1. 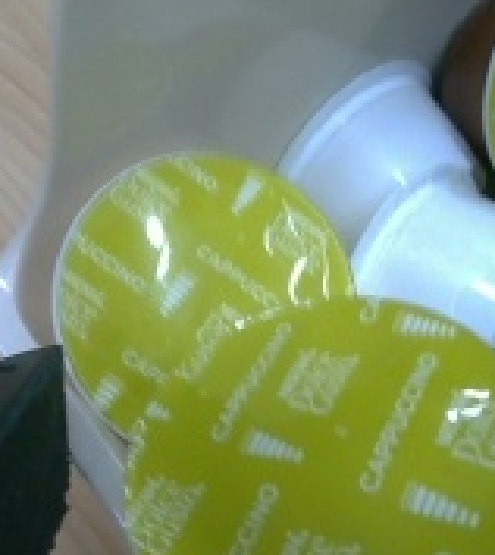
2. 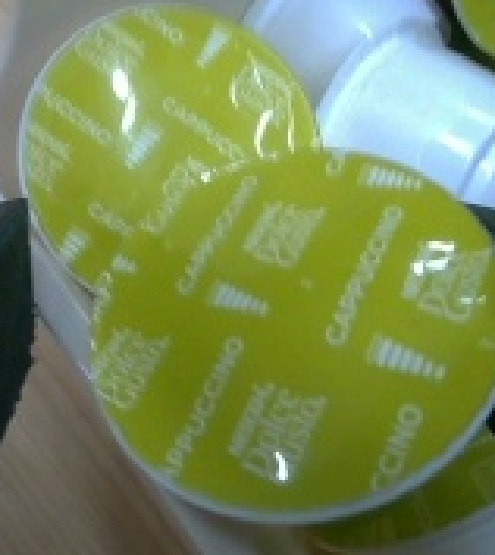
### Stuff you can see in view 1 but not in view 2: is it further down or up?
up

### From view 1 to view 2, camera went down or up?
down

